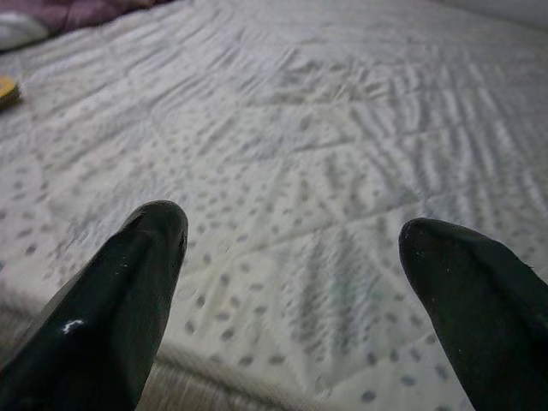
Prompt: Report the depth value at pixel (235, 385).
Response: 177 mm, roughly.

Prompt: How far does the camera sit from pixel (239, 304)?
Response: Roughly 209 mm.

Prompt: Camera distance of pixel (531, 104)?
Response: About 563 mm.

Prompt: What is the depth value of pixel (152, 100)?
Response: The depth is 362 mm.

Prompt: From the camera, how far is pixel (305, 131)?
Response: Around 369 mm.

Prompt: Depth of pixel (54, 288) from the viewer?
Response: Estimated at 197 mm.

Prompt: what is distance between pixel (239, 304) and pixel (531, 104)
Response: ~603 mm

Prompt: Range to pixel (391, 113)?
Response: Roughly 439 mm from the viewpoint.

